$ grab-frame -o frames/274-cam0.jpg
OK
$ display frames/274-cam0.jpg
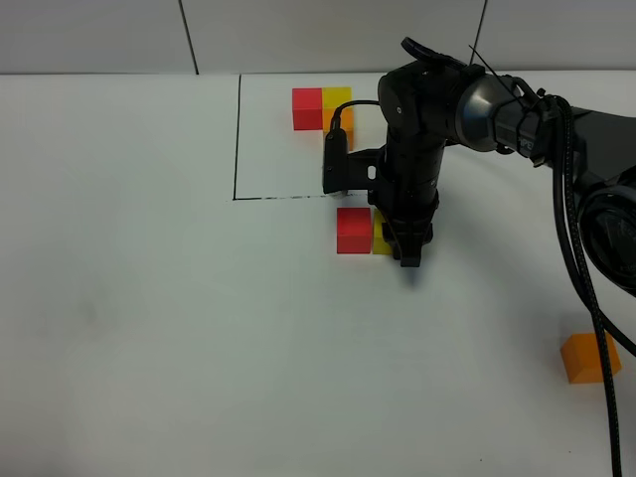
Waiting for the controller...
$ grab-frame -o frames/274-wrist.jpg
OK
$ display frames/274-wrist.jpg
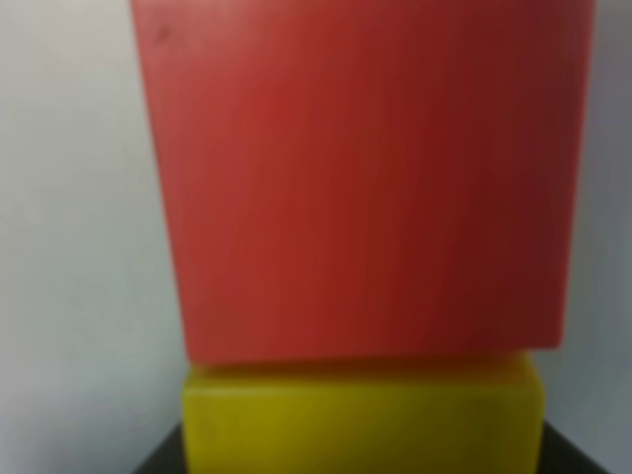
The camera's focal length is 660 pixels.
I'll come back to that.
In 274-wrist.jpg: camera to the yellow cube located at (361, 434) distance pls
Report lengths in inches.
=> 3.2 inches.
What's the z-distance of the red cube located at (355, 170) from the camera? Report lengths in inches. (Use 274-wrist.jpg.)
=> 2.8 inches.
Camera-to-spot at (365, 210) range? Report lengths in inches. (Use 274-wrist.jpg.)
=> 2.9 inches.
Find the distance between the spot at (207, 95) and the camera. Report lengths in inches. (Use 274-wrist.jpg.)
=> 2.8 inches.
